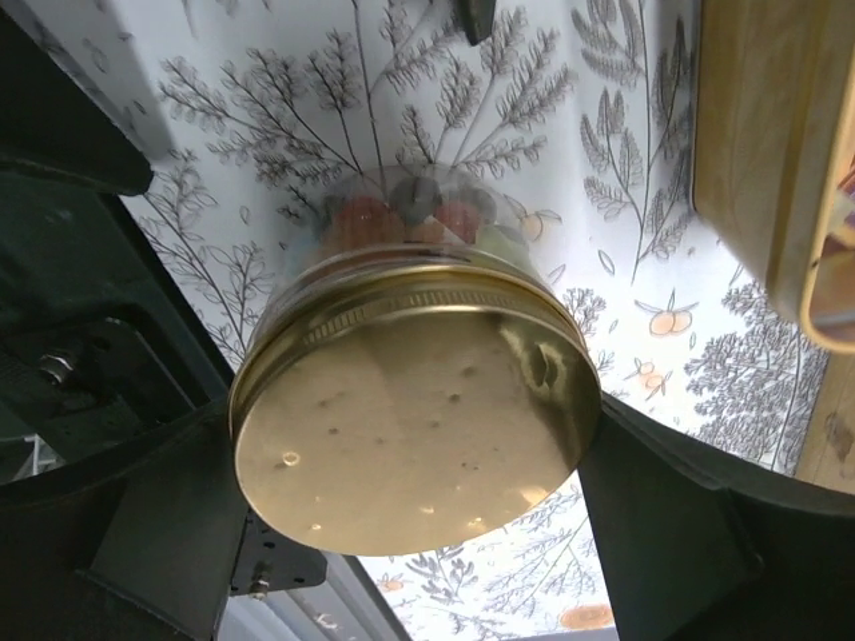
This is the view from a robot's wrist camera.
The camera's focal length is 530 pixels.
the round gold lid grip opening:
7.7 cm
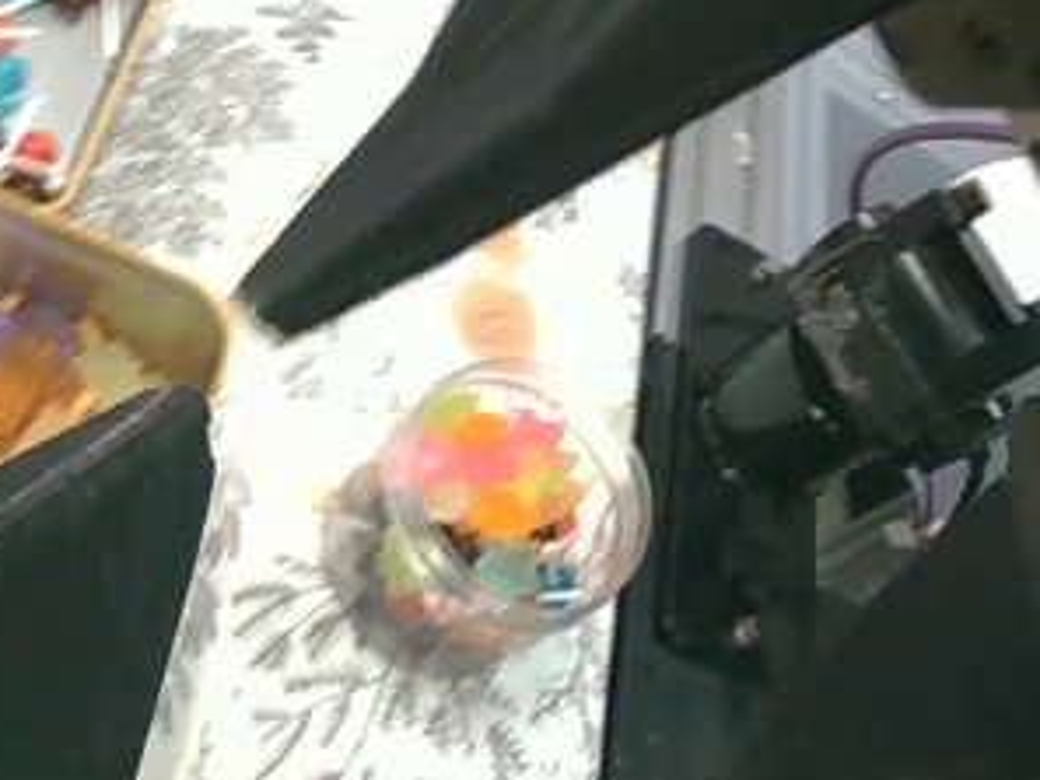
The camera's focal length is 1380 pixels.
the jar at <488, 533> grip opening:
9.8 cm
